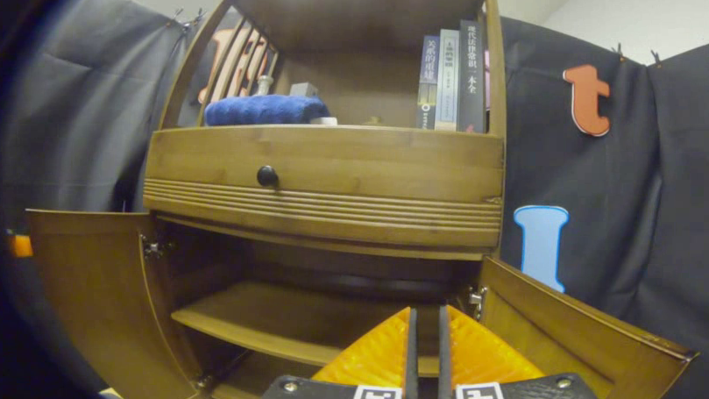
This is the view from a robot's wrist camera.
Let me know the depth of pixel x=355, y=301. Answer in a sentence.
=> From where the picture was taken, pixel x=355, y=301 is about 62.5 cm away.
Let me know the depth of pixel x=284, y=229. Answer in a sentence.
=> From where the picture was taken, pixel x=284, y=229 is about 33.8 cm away.
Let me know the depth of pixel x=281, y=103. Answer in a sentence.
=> From where the picture was taken, pixel x=281, y=103 is about 37.4 cm away.
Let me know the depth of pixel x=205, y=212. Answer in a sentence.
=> From where the picture was taken, pixel x=205, y=212 is about 35.9 cm away.
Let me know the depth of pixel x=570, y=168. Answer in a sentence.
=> From where the picture was taken, pixel x=570, y=168 is about 62.6 cm away.
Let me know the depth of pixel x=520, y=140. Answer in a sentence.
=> From where the picture was taken, pixel x=520, y=140 is about 66.0 cm away.
